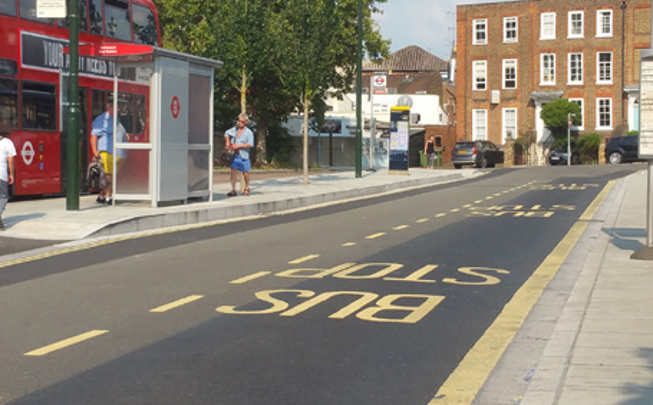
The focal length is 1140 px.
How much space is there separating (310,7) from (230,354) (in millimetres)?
26577

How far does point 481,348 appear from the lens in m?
7.73

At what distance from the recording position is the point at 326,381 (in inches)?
264

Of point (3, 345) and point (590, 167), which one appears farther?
point (590, 167)

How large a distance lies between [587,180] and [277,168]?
1878 centimetres

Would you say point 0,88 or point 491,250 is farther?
point 0,88

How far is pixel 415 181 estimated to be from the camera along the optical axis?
3718 centimetres

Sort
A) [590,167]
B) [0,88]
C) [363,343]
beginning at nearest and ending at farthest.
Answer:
[363,343], [0,88], [590,167]

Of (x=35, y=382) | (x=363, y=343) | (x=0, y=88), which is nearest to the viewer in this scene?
(x=35, y=382)

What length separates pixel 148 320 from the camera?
8718 millimetres

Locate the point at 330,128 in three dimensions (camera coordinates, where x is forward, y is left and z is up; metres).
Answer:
(58.39, -0.23, 3.78)

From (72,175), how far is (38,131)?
347 centimetres

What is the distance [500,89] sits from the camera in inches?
2992

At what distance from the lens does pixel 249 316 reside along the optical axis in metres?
8.88

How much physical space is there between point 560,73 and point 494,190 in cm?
4602

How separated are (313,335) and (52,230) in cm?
872

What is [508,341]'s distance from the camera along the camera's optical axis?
7.95 metres

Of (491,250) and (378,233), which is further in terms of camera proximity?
(378,233)

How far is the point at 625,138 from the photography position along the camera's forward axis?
66.2m

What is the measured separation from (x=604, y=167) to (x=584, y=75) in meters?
19.7

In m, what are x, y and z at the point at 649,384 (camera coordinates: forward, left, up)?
(6.13, -1.73, -0.97)

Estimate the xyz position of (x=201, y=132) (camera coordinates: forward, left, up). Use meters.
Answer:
(21.63, 2.36, 1.32)

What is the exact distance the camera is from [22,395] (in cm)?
631
